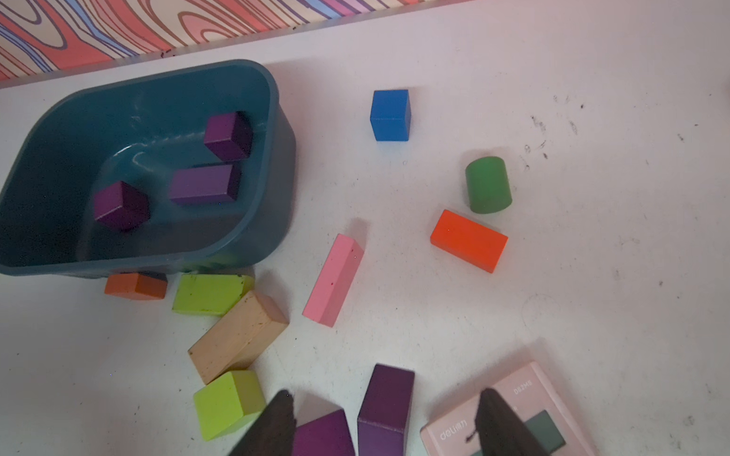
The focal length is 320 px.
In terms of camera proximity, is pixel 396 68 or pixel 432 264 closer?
pixel 432 264

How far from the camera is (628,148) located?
23.5cm

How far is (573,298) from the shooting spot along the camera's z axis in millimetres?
210

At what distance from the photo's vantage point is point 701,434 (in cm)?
17.0

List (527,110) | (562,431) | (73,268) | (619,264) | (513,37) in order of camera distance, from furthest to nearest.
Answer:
(513,37) > (527,110) > (73,268) > (619,264) > (562,431)

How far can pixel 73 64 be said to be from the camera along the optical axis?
48.4cm

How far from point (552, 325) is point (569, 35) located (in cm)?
25.1

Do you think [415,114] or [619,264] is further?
[415,114]

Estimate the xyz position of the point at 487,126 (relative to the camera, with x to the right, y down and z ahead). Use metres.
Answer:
(0.108, -0.084, 0.273)

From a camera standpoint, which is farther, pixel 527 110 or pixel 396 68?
pixel 396 68

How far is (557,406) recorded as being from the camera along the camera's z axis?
17.8 cm

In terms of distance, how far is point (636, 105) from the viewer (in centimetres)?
24.6

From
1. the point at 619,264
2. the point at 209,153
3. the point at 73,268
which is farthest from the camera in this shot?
the point at 209,153

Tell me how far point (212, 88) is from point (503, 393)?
12.86 inches

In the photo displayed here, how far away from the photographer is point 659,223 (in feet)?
0.696

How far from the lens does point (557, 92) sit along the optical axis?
267 millimetres

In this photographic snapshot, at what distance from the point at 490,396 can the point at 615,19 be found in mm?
356

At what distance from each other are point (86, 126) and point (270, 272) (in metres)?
0.242

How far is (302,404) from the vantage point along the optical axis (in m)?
0.232

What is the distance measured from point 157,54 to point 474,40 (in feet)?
1.378

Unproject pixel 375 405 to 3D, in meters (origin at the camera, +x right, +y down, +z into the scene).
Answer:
(0.007, 0.104, 0.198)

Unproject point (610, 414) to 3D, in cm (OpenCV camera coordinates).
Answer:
(15.1, 10.7, 18.4)

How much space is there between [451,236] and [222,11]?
0.389 meters
